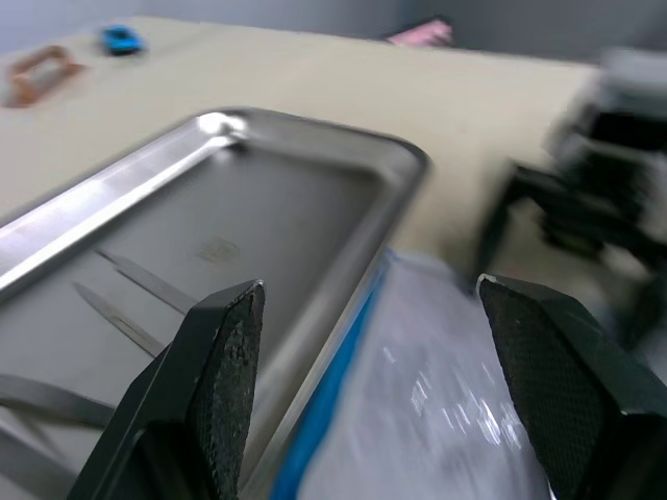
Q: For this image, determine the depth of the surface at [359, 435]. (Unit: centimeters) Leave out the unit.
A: 15.7
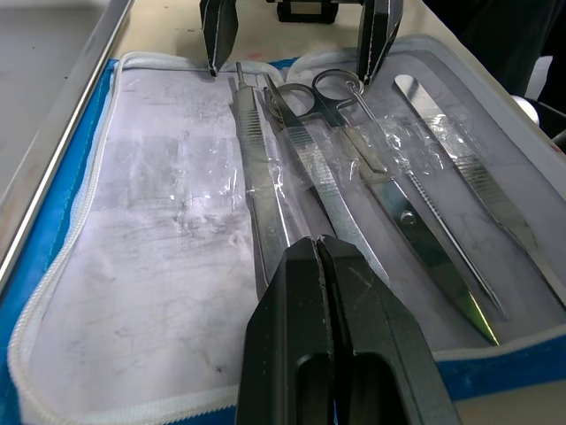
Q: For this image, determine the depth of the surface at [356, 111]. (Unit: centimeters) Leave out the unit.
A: 15.6
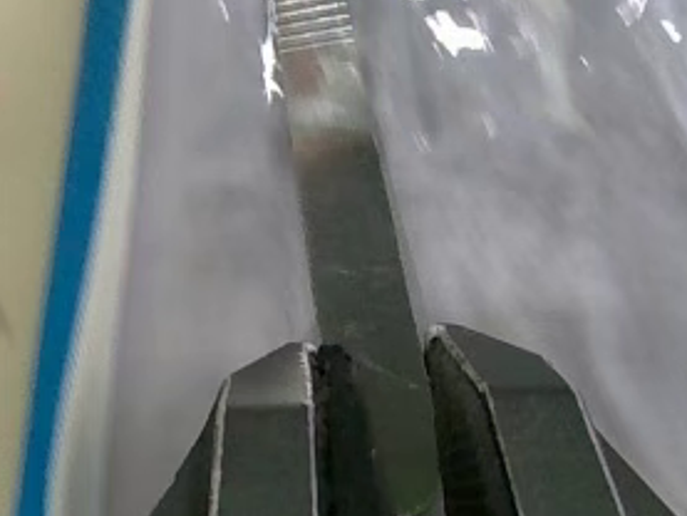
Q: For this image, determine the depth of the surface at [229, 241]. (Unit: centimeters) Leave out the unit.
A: 11.6
